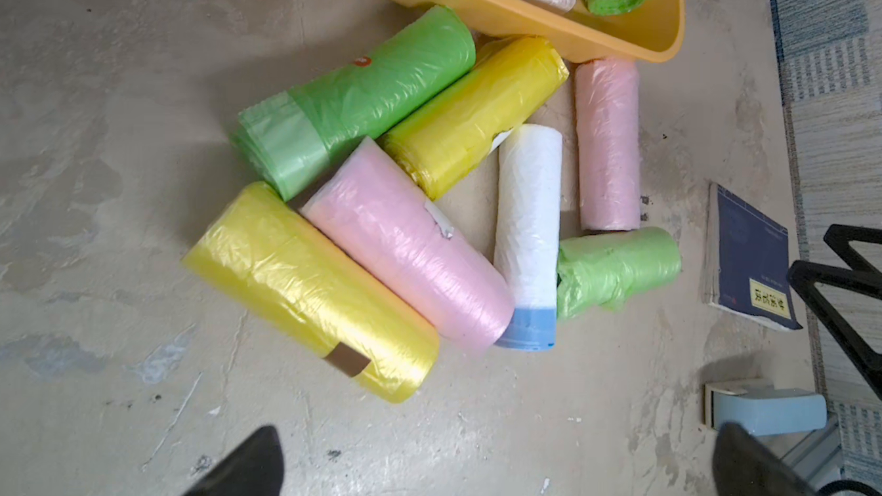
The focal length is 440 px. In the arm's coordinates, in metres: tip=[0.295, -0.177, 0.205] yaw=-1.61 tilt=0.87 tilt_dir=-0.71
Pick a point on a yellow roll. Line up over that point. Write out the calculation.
Yellow roll: pixel (307, 286)
Spot straight below the gripper: (318, 350)
Gap right in the image ≈ -0.009 m
Gap up in the image ≈ 0.029 m
Image right, in the arm's axes = (cos(yaw), sin(yaw)) = (cos(-1.61), sin(-1.61)) = (-0.039, -0.999)
Image up, in the arm's axes = (-sin(yaw), cos(yaw)) = (0.999, -0.039)
Move = gap right × image right + gap up × image up = -0.009 × (-0.039, -0.999) + 0.029 × (0.999, -0.039) = (0.029, 0.008) m
New position = tip + move = (0.295, -0.177) + (0.029, 0.008) = (0.324, -0.169) m
Distance to move = √(0.029² + 0.008²) = 0.030 m
Lined up already (within 0.02 m)? 0.030 ≥ 0.02, so no
